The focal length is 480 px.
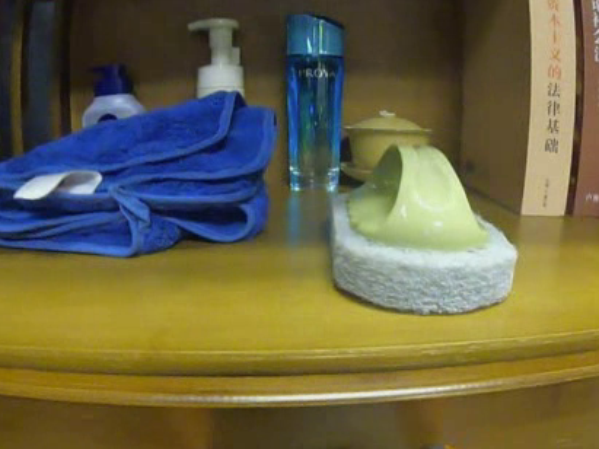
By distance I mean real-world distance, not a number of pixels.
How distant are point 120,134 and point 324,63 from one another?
21.0cm

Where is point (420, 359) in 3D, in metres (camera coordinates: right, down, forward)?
(0.040, 0.050, 0.148)

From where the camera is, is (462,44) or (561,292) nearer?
(561,292)

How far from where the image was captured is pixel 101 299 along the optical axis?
7.38 inches

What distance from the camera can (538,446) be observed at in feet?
0.451

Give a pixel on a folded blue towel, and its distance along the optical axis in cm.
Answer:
(128, 175), 25.1 cm

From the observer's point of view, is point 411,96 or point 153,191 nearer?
point 153,191

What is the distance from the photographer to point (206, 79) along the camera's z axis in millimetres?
429

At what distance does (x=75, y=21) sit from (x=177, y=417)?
0.487m

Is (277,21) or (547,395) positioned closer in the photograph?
(547,395)

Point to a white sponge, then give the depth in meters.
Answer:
[421, 268], 0.168 meters

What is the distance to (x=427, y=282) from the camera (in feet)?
0.551

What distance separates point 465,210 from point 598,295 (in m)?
0.083

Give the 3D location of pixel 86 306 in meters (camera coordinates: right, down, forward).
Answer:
(-0.088, 0.037, 0.179)

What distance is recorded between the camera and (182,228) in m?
0.256

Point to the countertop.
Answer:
[187, 308]

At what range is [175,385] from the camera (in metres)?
0.137

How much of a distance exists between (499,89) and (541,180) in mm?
106

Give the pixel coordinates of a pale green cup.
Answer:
[372,146]

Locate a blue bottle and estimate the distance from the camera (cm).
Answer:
(314, 99), 42.9 cm

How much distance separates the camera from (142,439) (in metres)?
0.131

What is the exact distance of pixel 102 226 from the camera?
0.797 feet
